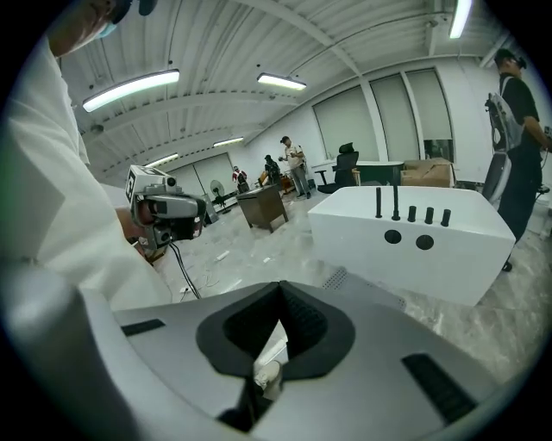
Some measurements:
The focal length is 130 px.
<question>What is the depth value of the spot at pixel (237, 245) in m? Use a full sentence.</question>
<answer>From the viewpoint of this photo, the spot at pixel (237, 245) is 2.21 m away.</answer>
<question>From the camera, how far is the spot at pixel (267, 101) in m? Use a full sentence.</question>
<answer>The range from the camera to the spot at pixel (267, 101) is 2.38 m.</answer>
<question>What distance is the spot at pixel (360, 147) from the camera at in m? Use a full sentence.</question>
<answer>The estimated depth of the spot at pixel (360, 147) from the camera is 2.84 m.</answer>
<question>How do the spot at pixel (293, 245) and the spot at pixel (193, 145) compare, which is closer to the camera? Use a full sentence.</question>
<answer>Of the spot at pixel (293, 245) and the spot at pixel (193, 145), the camera is closer to the spot at pixel (293, 245).</answer>
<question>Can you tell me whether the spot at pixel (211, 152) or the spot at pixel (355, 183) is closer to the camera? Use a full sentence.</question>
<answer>Between the spot at pixel (211, 152) and the spot at pixel (355, 183), the one more in the foreground is the spot at pixel (355, 183).</answer>
